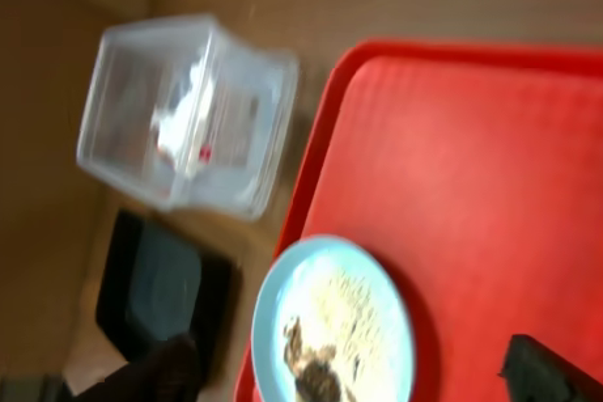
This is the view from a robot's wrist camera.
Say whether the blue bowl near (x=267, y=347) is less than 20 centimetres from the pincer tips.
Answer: Nope
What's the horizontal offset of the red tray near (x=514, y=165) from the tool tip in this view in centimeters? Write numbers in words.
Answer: Right eleven centimetres
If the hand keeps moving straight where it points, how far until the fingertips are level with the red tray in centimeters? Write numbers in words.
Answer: Twenty centimetres
